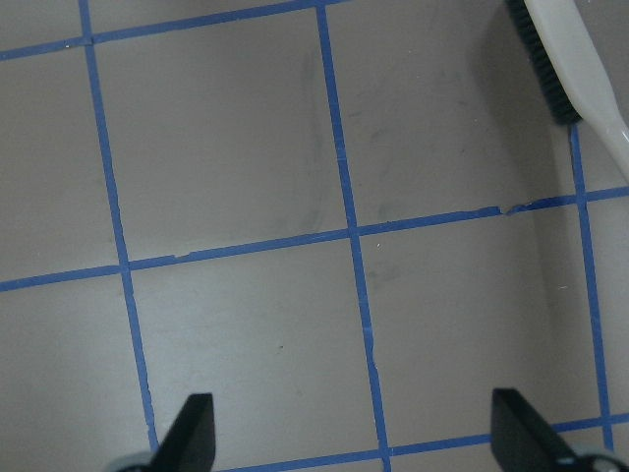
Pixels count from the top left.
lens-to-point x=304, y=392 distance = 489 millimeters
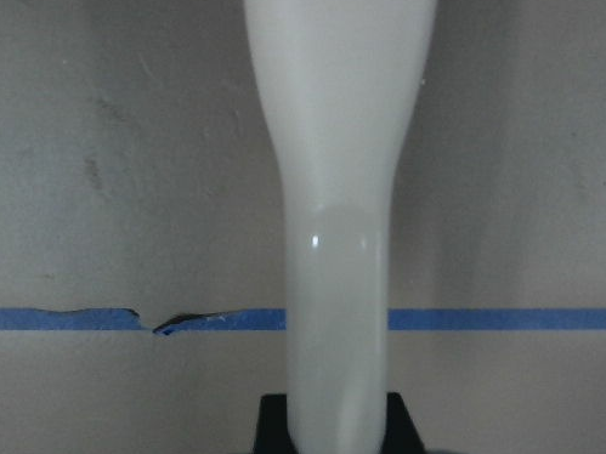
lens-to-point x=379, y=11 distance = 109 millimeters
